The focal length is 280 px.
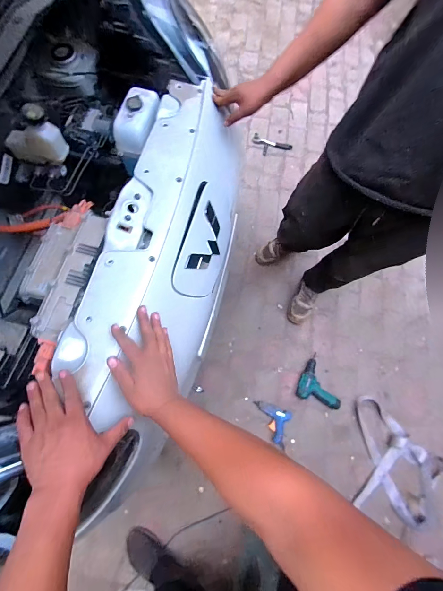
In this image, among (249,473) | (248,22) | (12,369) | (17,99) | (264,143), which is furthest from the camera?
(248,22)

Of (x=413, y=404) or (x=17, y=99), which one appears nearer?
(x=17, y=99)

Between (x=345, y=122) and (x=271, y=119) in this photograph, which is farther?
(x=271, y=119)

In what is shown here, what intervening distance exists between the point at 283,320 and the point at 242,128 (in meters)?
1.163

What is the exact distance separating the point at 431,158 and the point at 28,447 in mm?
827

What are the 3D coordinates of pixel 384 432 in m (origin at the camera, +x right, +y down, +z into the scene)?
(0.736, 0.621, 1.288)

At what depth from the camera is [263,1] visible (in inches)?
78.34

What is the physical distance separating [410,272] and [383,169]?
113.7cm

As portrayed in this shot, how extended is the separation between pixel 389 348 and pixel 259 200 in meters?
1.024

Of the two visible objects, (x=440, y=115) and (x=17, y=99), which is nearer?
(x=440, y=115)

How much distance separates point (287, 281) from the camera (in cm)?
145.5

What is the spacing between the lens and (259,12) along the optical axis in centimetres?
197.2

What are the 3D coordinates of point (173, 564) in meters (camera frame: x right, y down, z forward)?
(-0.178, 0.997, 1.057)

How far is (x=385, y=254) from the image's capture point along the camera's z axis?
82.1 centimetres

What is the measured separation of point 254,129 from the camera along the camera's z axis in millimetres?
1699

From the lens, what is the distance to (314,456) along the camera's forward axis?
1222 millimetres

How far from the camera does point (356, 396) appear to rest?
1.315 m

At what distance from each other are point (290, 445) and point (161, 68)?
4.557 ft

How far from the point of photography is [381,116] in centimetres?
56.5

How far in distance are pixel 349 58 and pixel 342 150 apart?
5.766 feet

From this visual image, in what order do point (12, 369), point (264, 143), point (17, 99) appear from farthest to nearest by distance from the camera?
point (264, 143) > point (17, 99) > point (12, 369)

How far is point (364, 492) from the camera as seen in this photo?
1.222 meters

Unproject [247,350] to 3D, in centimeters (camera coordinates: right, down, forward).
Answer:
(12.1, 25.7, 134.2)
